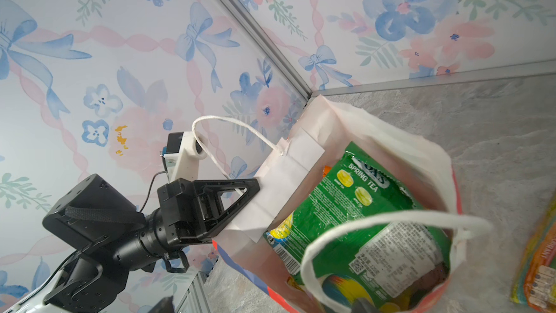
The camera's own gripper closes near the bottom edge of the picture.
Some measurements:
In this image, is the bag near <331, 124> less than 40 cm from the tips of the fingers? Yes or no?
yes

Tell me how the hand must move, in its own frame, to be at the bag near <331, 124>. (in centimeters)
right 8 cm / up 4 cm / forward 17 cm

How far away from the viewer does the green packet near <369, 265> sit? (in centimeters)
19 cm

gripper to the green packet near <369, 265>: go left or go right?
right

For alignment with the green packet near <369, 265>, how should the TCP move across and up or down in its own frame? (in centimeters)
right 10 cm / down 6 cm

